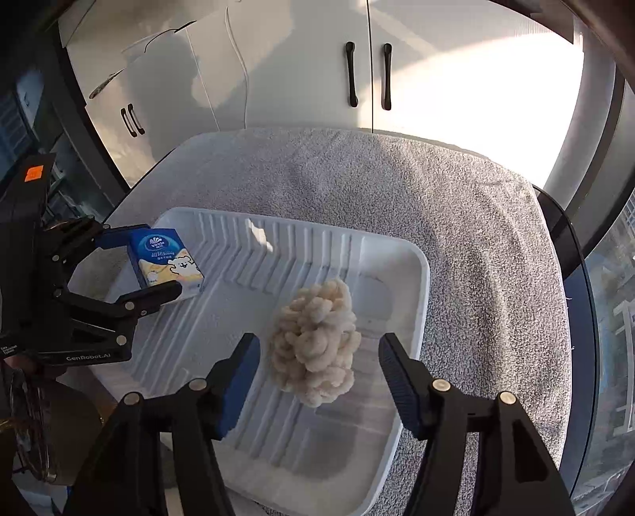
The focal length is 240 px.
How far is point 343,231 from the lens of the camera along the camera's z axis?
0.182 meters

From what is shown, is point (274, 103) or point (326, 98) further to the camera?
point (274, 103)

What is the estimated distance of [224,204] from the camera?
27.1 centimetres

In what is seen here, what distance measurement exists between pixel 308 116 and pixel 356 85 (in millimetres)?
123

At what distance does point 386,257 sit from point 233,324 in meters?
0.130

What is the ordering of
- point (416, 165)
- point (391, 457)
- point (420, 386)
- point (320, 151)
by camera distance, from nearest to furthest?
point (420, 386) → point (391, 457) → point (416, 165) → point (320, 151)

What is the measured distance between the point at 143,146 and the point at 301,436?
975 millimetres

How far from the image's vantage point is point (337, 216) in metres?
0.236

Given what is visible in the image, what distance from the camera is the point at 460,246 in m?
0.201

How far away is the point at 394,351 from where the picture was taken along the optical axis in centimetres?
9.5

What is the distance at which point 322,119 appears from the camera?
41.3cm

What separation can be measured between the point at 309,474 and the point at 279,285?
146 mm

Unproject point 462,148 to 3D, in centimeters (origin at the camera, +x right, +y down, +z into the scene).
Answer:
(26.9, -23.8, 35.1)

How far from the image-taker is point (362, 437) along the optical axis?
13.0cm

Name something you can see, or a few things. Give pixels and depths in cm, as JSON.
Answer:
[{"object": "white tray", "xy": [420, 278], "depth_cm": 15.4}]

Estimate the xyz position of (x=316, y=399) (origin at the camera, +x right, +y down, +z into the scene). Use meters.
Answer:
(-0.001, 0.072, 0.129)

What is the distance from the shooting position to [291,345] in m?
0.138

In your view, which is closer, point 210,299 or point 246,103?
point 210,299
